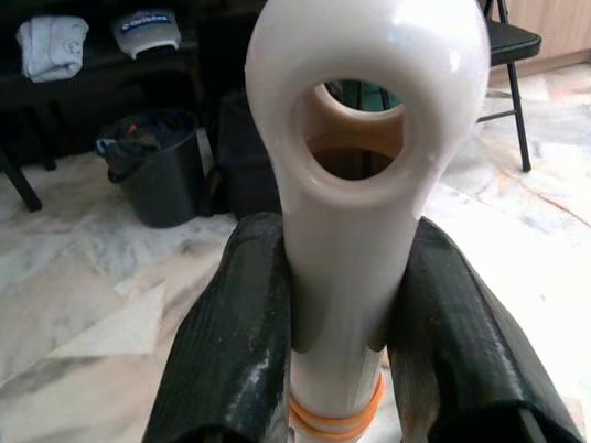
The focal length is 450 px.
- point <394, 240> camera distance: 0.065 meters
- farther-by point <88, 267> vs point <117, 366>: 0.234 meters
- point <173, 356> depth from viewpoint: 0.065 meters
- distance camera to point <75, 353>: 1.006 meters
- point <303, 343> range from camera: 0.087 meters
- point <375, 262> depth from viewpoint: 0.068 meters
